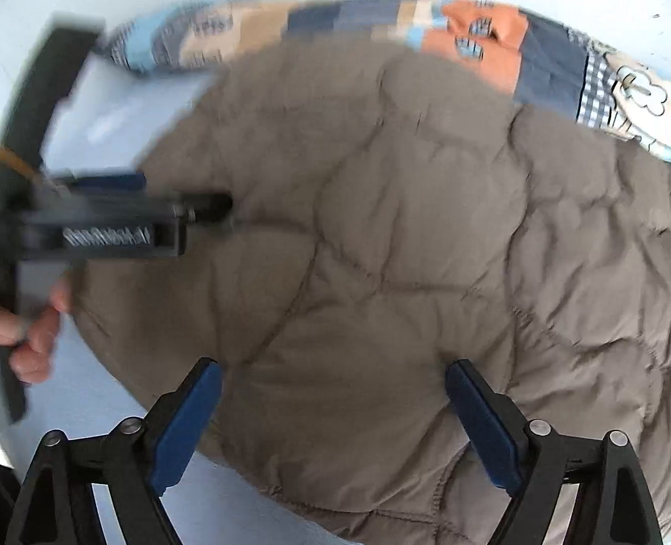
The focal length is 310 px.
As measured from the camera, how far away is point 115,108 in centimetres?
60.5

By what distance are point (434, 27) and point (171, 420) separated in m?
0.59

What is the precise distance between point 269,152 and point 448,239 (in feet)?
0.39

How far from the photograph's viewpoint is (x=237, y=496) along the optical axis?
13.8 cm

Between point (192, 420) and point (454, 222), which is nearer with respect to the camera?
point (192, 420)

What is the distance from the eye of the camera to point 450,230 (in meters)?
0.14

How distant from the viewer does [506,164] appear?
0.15m

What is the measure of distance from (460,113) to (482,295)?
110 millimetres

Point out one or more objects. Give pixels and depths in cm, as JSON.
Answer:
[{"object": "jacket", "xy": [415, 255], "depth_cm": 14.4}]

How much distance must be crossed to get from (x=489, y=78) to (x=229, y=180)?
45.7 cm

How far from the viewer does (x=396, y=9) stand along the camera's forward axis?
0.41 m

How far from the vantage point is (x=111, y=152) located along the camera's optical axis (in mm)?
428

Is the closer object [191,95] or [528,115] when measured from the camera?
[528,115]

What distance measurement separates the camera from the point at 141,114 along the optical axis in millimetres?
509

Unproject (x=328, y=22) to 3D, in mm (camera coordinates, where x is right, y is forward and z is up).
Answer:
(-11, 462, 484)

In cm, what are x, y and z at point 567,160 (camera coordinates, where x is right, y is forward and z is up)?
(14.2, 14.3, 6.8)

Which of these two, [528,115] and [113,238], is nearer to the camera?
[113,238]

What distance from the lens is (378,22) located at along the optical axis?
1.365 feet
